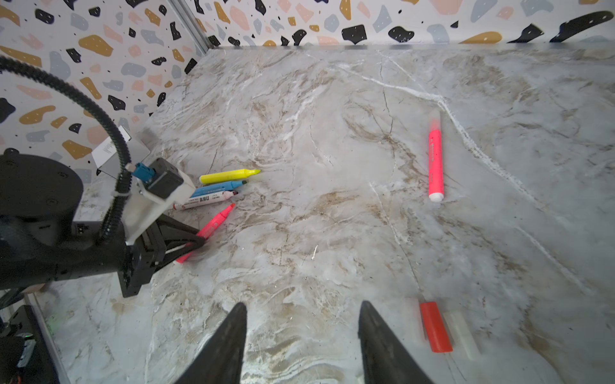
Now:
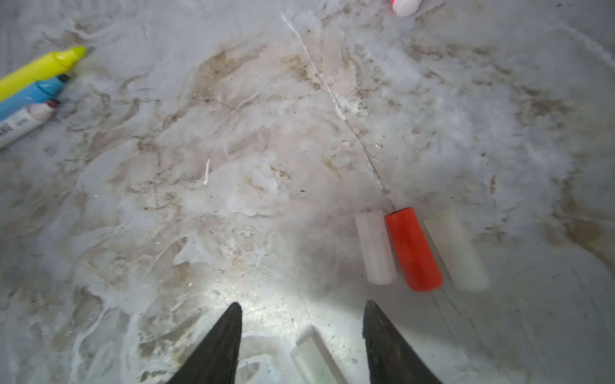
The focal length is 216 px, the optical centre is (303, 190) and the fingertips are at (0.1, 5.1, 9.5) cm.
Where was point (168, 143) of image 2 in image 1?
[294, 230]
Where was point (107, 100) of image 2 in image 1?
[263, 199]
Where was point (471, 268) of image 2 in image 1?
[469, 347]
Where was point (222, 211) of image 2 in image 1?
[320, 277]
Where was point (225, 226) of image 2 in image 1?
[320, 287]
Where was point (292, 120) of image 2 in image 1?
[369, 236]
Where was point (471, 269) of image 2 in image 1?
[469, 347]
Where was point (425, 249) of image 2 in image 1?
[442, 328]
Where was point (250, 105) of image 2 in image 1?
[346, 222]
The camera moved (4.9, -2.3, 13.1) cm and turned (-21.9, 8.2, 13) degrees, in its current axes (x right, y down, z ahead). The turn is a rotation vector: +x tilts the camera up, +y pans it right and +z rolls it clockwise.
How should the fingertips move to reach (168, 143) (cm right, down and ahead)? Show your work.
Same point in image 1: (294, 230)
Lens distortion: small
With the camera's turn undone = (294, 230) rotated by (21.9, -8.2, -13) degrees = (262, 152)
Disparity in x = 262 - 168 = 94 px
Pixels from centre = 262 - 303 = -41 px
Depth = (focal length * move right - pixels from centre * move ahead) / disparity = (216 * 4.9 - (-41) * 13.1) / 94 = (1058.4 - (-537.1)) / 94 = 1595.5 / 94 = 17.0 cm
Right of the camera: about -10.6 cm
Down from the camera: about -3.5 cm
From the fingertips = (right, down, depth) - fingertips = (-10.6, -3.5, 17.0) - (0.1, 5.1, 9.5) = (-10.7, -8.6, 7.5) cm
Between the fingers? no
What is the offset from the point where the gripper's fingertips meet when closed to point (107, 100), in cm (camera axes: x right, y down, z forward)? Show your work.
Same point in image 1: (263, 199)
Lens distortion: small
With the camera's turn undone = (263, 199) rotated by (21.9, -8.2, -13) degrees = (220, 127)
Disparity in x = 220 - 107 = 113 px
Pixels from centre = 220 - 303 = -83 px
Depth = (focal length * move right - pixels from centre * move ahead) / disparity = (216 * 4.9 - (-83) * 13.1) / 113 = (1058.4 - (-1087.3)) / 113 = 2145.7 / 113 = 19.0 cm
Right of the camera: about -17.2 cm
Down from the camera: about -7.4 cm
From the fingertips = (right, down, depth) - fingertips = (-17.2, -7.4, 19.0) - (0.1, 5.1, 9.5) = (-17.3, -12.5, 9.5) cm
Between the fingers? no
